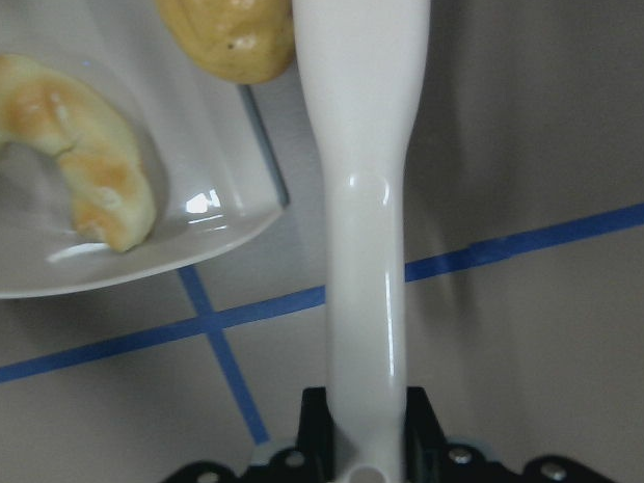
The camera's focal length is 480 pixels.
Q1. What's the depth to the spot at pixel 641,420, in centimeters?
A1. 24.0 centimeters.

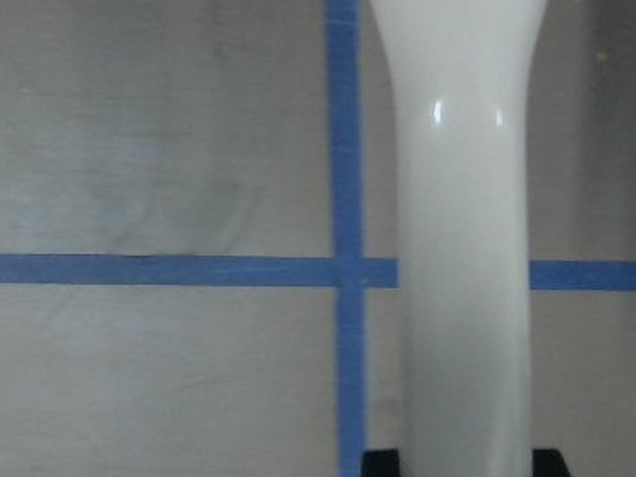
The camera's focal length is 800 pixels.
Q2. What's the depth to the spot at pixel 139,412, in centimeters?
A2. 27.3 centimeters.

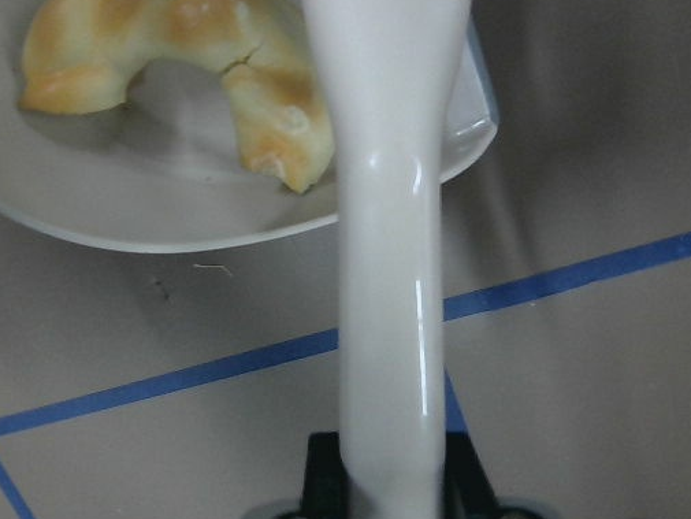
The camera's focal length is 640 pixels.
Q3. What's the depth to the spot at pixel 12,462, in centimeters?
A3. 31.9 centimeters.

